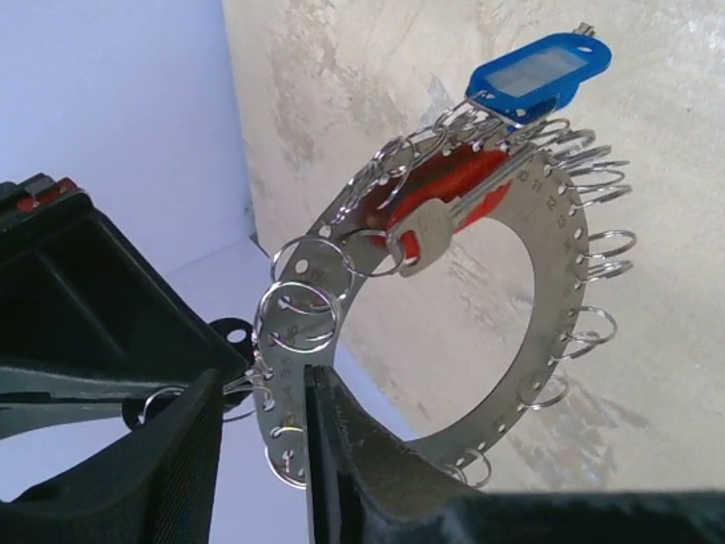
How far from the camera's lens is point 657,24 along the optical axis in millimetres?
265

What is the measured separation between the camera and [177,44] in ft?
2.232

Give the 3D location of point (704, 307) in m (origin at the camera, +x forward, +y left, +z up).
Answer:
(0.310, -0.174, -0.019)

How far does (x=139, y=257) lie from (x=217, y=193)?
2.368 feet

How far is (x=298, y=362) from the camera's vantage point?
6.45 inches

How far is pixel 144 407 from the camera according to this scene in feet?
0.535

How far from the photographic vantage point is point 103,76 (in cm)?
64.6

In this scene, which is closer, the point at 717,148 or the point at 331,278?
the point at 331,278

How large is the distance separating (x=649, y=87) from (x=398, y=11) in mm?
185

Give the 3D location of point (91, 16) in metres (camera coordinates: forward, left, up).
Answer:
(0.598, 0.296, 0.279)

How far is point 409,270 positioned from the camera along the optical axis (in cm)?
16.5

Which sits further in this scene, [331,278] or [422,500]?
[331,278]

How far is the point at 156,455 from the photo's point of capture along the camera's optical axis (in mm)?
84

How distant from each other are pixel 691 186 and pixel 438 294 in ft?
0.854

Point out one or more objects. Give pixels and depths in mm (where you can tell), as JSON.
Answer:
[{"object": "flat silvery band", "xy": [556, 266]}, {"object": "red-headed key", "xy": [434, 220], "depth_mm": 162}, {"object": "blue tag", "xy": [539, 69], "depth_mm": 171}]

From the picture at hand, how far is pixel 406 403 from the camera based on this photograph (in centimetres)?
70.4

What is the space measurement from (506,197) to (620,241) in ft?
0.608

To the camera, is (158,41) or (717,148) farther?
(158,41)
